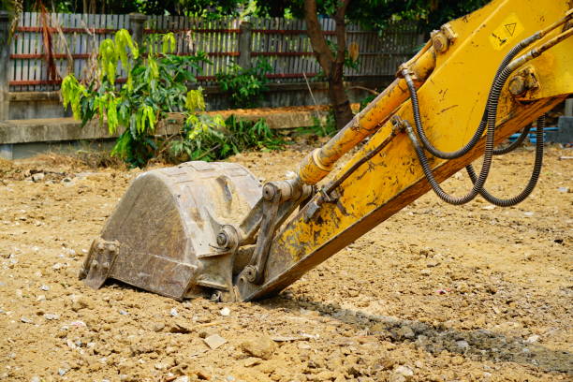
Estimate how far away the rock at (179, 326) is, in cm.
471.5
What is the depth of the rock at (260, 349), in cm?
435.5
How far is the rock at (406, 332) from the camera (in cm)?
480.5
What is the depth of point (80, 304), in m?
5.035
